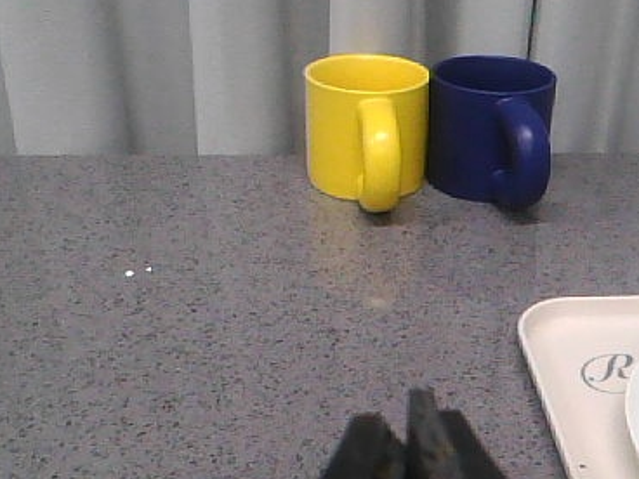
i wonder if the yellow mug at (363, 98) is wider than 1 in Yep.
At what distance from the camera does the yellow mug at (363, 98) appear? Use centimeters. 55.8 cm.
